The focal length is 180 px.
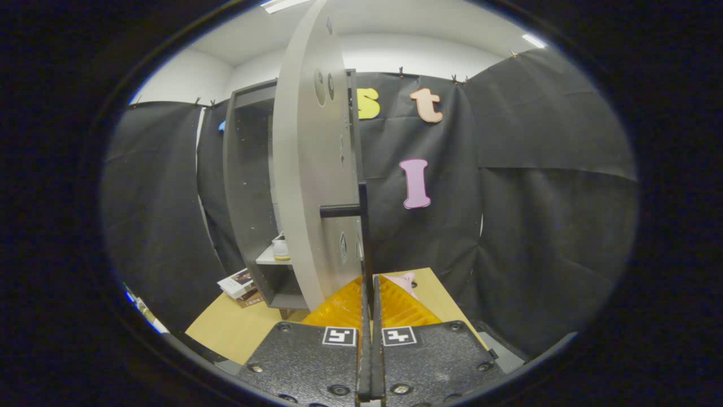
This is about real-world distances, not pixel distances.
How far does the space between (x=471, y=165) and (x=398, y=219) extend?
58.4 cm

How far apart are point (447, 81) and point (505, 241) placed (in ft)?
4.042

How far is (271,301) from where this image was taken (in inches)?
20.14

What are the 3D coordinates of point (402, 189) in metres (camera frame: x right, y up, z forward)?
(0.198, 0.102, 0.999)

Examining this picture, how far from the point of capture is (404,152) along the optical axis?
972mm

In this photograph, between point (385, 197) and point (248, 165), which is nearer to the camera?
point (248, 165)

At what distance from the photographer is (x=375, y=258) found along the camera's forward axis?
1081mm

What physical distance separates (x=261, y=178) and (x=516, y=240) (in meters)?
1.234

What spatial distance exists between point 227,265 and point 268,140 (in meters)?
1.006

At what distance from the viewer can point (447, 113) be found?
90.5 cm

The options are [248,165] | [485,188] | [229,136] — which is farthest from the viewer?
[485,188]

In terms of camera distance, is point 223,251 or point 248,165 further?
point 223,251

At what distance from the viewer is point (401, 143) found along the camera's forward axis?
0.957 m

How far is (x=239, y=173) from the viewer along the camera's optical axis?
464 millimetres

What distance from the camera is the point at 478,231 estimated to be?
0.993 metres

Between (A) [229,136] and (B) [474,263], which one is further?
(B) [474,263]

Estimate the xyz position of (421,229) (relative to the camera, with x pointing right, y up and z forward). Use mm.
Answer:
(325, -160, 1041)

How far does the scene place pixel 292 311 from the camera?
0.603m

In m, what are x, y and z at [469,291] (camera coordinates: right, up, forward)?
(0.761, -0.732, 1.047)

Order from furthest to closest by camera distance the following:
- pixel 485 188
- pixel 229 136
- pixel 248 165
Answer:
pixel 485 188, pixel 248 165, pixel 229 136

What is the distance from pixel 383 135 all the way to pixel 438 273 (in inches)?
42.25

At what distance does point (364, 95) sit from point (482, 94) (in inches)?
28.94

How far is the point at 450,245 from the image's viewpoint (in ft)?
3.433
